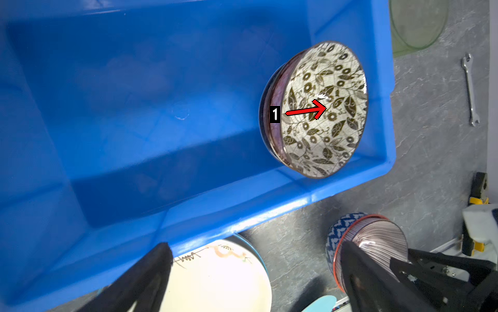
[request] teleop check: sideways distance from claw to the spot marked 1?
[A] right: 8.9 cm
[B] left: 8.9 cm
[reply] A
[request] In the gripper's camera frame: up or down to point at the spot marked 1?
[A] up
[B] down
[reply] A
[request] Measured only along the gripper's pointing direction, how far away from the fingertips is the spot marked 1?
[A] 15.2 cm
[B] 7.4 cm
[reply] A
